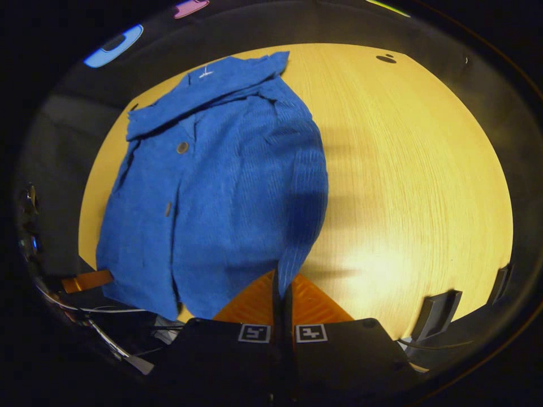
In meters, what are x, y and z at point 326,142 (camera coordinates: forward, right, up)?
(0.201, 0.066, 0.084)

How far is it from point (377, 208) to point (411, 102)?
0.234m

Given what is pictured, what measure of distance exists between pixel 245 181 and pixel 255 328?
169mm

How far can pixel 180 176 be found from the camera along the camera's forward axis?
221 millimetres

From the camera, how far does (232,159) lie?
0.716ft

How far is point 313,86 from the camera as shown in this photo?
0.776ft

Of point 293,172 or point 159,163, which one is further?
point 159,163

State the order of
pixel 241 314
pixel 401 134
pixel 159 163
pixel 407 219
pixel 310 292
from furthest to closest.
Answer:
pixel 159 163, pixel 401 134, pixel 407 219, pixel 310 292, pixel 241 314

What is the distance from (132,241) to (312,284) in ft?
0.891

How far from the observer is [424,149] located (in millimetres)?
164

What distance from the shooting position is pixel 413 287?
0.424 ft

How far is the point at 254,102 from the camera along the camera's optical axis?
0.802ft

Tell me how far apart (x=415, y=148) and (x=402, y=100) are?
11.9cm

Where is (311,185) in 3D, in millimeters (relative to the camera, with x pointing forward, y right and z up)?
(171, 38, 20)

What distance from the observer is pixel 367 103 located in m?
0.203

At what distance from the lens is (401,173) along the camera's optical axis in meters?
0.167

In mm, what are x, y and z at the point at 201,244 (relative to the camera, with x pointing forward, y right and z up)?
(189, -79, -52)

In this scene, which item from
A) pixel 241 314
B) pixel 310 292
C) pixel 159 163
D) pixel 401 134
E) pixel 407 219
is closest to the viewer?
pixel 241 314

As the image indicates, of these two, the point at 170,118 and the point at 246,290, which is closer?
the point at 246,290

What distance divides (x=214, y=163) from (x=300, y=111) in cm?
13.8

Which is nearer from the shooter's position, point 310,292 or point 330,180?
point 310,292

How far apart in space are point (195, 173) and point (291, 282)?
7.20 inches

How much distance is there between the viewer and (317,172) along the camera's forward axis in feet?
0.569
